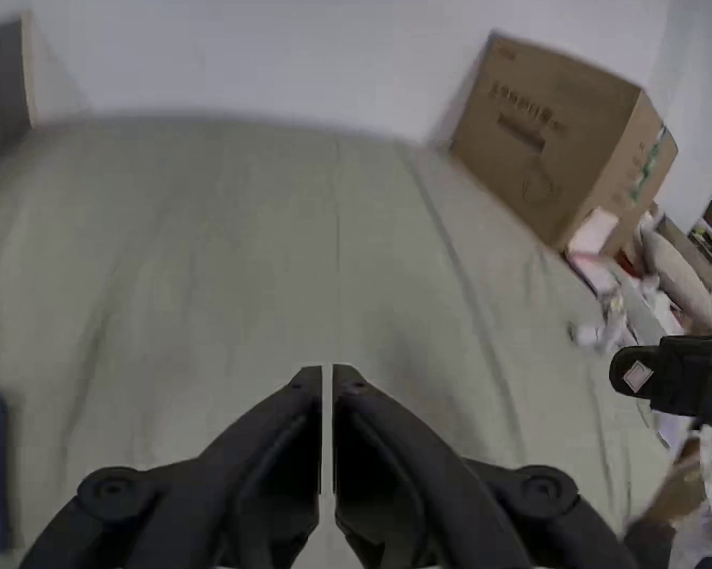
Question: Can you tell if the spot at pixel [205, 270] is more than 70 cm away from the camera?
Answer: No.

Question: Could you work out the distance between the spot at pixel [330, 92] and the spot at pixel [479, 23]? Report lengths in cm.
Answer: About 60.1 cm.

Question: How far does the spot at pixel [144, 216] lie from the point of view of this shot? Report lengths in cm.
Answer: About 38.7 cm.

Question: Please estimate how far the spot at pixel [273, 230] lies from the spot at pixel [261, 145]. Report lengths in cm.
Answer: About 34.1 cm.

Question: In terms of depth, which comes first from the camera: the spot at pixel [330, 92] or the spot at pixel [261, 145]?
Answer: The spot at pixel [261, 145].

